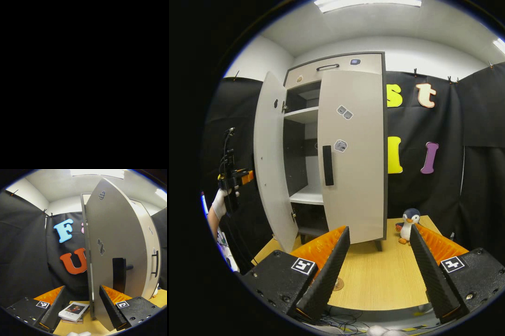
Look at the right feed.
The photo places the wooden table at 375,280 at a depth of forty-four centimetres.
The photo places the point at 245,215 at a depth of one hundred one centimetres.
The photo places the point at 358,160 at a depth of fifty-six centimetres.
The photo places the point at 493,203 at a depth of sixty-three centimetres.
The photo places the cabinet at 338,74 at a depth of fifty-three centimetres.
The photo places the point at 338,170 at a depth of fifty-six centimetres.
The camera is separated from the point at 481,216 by seventy-four centimetres.
